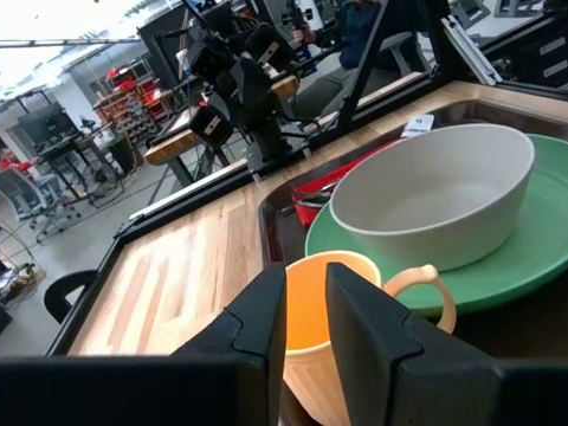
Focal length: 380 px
Q: From where this photo was taken, how far away is pixel (533, 343)? No need to be exact. Write numbers in words.
A: two hundred thirty-nine millimetres
Q: Pixel (565, 135) is how far from the camera? No need to be exact. Write numbers in words.
A: three hundred ninety-one millimetres
Q: How far from the camera would you say pixel (148, 281) is? No need to be exact. Write numbers in words.
A: five hundred seventy-eight millimetres
Q: Quick sanity check: pixel (491, 350) more than 100 millimetres out from the camera? Write 1 for yes and 0 for no.
A: 1
Q: depth of pixel (43, 150)
No need to be exact. Write numbers in words.
A: four thousand seven hundred twenty-three millimetres
Q: What distance separates pixel (60, 221) from the camera? No need to be exact. Write numbers in words.
A: four thousand nine hundred thirty-two millimetres
Q: What distance separates pixel (317, 53) from the camera? No need to be exact. Write numbers in words.
A: one thousand eight hundred eighty-seven millimetres
Q: Compute the norm of the vector from pixel (60, 221) to pixel (43, 150). No need to be exact. Write numbers in words.
A: nine hundred twenty-seven millimetres
